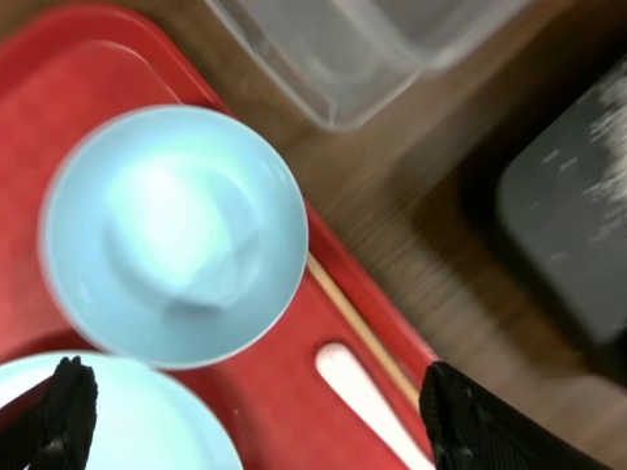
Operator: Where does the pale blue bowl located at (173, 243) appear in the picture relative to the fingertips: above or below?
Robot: Above
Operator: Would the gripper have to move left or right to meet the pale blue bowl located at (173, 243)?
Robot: Left
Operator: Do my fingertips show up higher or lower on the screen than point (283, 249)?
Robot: Lower
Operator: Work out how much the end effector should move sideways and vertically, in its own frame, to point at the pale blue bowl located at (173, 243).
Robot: 4.6 centimetres to the left, then 3.3 centimetres down
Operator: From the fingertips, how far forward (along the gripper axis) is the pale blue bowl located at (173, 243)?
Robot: Approx. 13.4 centimetres
